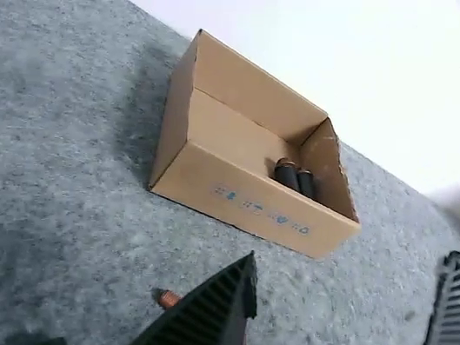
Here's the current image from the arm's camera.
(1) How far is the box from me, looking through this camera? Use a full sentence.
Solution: From the viewpoint of this photo, the box is 0.251 m away.
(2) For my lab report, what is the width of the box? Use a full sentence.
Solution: The real width of the box is roughly 0.162 m.
